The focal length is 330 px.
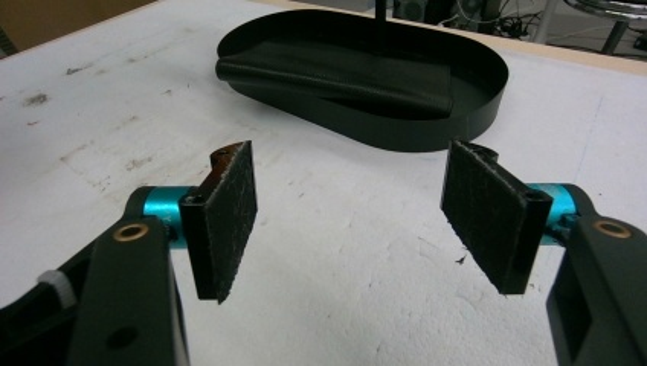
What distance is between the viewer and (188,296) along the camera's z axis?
0.611ft

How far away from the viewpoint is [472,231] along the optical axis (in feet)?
0.31

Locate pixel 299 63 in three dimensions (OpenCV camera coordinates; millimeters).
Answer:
(-19, -100, 277)

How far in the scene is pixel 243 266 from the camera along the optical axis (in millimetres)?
197

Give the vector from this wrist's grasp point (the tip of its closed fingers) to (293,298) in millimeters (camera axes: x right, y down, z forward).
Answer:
(-25, 56, 68)

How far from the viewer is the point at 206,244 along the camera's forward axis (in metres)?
0.07

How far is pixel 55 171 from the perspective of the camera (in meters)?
0.28

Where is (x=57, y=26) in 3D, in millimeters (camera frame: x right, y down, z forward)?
(-1193, -701, 1479)

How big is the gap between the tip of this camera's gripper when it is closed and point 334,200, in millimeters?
114

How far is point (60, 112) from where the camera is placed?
0.35 m

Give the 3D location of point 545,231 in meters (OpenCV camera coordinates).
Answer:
(0.055, 0.012, 0.081)

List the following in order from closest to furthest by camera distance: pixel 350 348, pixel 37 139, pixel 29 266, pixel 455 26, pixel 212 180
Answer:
pixel 212 180 < pixel 350 348 < pixel 29 266 < pixel 37 139 < pixel 455 26

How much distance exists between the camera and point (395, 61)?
1.101 feet

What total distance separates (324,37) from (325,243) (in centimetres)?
29.9

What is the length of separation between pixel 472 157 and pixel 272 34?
15.10 inches

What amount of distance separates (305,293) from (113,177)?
0.19 metres

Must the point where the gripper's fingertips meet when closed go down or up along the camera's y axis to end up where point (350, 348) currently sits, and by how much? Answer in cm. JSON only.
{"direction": "down", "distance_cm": 7.4}

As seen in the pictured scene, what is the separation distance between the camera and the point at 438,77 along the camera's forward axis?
11.08 inches

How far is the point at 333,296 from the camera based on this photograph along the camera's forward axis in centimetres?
17.9

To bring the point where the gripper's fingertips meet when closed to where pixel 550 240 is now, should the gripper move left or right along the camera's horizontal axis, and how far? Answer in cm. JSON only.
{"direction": "right", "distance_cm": 4.7}

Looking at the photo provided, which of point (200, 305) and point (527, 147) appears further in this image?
point (527, 147)

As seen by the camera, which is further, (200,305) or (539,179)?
(539,179)

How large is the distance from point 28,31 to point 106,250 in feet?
6.38

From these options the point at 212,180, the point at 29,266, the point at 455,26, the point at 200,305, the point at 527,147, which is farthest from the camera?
the point at 455,26

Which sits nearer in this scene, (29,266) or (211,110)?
(29,266)

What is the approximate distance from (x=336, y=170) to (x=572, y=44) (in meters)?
1.92

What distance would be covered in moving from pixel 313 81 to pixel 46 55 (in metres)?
0.45
